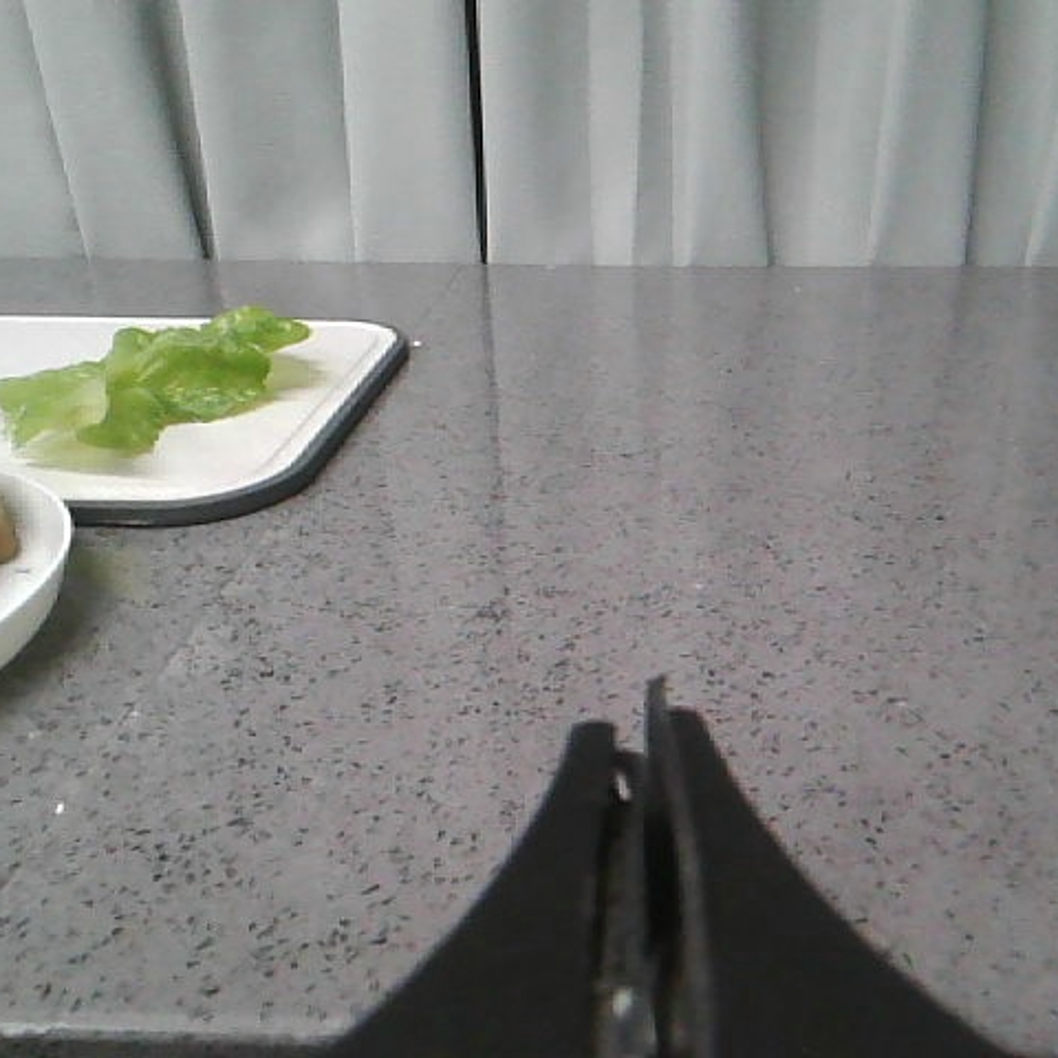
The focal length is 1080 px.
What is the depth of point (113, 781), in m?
0.256
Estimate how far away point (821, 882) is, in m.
0.227
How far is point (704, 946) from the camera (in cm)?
7.2
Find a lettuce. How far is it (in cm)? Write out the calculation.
Location: (164, 375)
Endpoints: (12, 438), (301, 324)
Apparent size = √((301 − 12)² + (438 − 324)²) = 311 px
Real size ≈ 13.2 cm
Depth = focal length × real size / apparent size = 1080 × 13.2 / 311 = 45.8 cm
